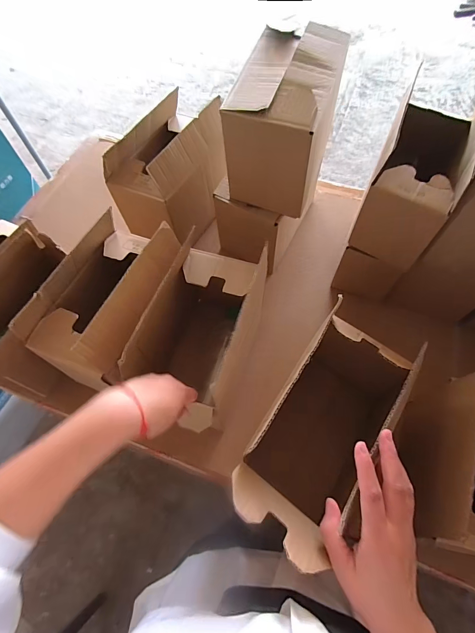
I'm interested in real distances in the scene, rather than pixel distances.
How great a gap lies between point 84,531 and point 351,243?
1281mm

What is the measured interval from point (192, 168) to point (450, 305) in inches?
20.47

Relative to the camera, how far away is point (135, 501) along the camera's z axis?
1.195 metres

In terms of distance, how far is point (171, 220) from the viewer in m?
0.613

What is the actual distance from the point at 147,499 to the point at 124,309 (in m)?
1.040

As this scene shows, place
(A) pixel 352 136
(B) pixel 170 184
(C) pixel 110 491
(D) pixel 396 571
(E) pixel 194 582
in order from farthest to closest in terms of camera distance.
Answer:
(A) pixel 352 136, (C) pixel 110 491, (B) pixel 170 184, (E) pixel 194 582, (D) pixel 396 571

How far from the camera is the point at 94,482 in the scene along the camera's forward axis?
1165mm

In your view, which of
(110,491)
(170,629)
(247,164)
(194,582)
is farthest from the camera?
(110,491)

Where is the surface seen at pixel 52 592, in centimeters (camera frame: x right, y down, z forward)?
(-61.8, 92.1, 108.9)

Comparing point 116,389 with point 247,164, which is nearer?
point 116,389

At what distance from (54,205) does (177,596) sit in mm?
850

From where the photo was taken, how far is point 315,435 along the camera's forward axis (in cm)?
55.3

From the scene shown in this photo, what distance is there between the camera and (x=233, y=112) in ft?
1.420

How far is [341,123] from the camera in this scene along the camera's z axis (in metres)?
2.285

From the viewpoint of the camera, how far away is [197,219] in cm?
69.6

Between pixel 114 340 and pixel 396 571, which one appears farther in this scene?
pixel 114 340

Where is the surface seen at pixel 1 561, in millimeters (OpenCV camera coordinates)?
(-179, 186, 248)

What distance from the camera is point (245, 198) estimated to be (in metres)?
0.559

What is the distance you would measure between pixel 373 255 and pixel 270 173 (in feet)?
0.714

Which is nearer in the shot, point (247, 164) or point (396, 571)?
point (396, 571)

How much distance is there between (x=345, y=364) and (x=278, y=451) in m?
0.188

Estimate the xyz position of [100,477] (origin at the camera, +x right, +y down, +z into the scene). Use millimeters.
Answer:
(-493, 576, 1172)

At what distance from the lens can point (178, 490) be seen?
47.68 inches
